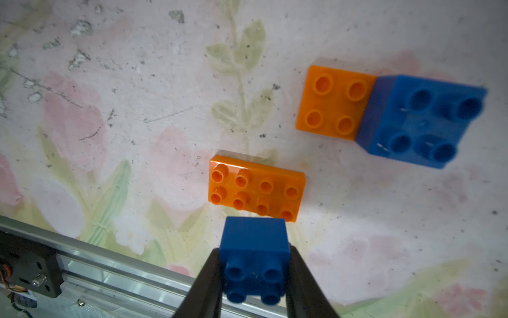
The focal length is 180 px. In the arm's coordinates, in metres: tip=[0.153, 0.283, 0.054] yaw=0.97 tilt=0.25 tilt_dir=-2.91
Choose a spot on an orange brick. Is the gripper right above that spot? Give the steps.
Orange brick: at (262, 189)
Spot straight below the gripper: (252, 257)
Offset right in the picture: about 0.001 m
Offset up in the picture: about 0.024 m
Picture right, in the arm's axes = (cos(yaw), sin(yaw)) = (cos(0.97), sin(0.97)) = (0.565, 0.825)
Picture up, in the arm's axes = (-sin(yaw), cos(yaw)) = (-0.825, 0.565)
Move = offset right * picture right + offset up * picture up = 0.001 * (0.565, 0.825) + 0.024 * (-0.825, 0.565) = (-0.019, 0.014) m
Goal = tip + move = (0.153, 0.283) + (-0.019, 0.014) = (0.134, 0.297) m
Length of the move = sqrt((-0.019)^2 + 0.014^2) = 0.024 m
Lined up (within 0.02 m)? 0.024 >= 0.02, so no
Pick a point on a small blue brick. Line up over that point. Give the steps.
Small blue brick: at (254, 253)
Spot straight below the gripper: (252, 257)
Offset right in the picture: about 0.003 m
Offset up in the picture: about 0.013 m
Picture right, in the arm's axes = (cos(yaw), sin(yaw)) = (cos(0.97), sin(0.97)) = (0.565, 0.825)
Picture up, in the arm's axes = (-sin(yaw), cos(yaw)) = (-0.825, 0.565)
Move = offset right * picture right + offset up * picture up = 0.003 * (0.565, 0.825) + 0.013 * (-0.825, 0.565) = (-0.009, 0.010) m
Goal = tip + move = (0.153, 0.283) + (-0.009, 0.010) = (0.144, 0.293) m
Length of the move = sqrt((-0.009)^2 + 0.010^2) = 0.013 m
Lined up already (within 0.02 m)? 0.013 < 0.02, so yes
